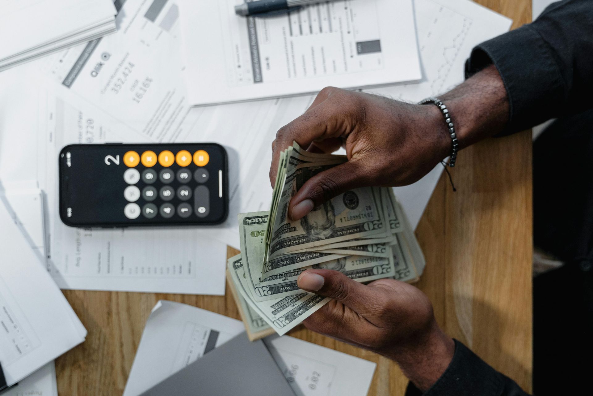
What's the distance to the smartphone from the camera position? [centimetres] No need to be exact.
41

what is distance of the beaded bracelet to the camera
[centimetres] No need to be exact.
38

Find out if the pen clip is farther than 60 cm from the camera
no

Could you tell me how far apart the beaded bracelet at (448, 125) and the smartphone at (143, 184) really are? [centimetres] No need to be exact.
26

